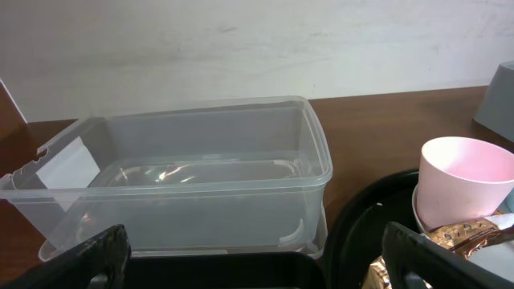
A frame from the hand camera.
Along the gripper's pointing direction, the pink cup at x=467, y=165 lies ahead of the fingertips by 0.16 m.
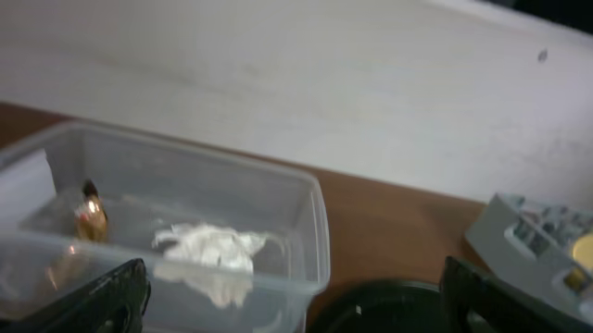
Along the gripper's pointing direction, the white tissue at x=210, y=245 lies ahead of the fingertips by 0.18 m.
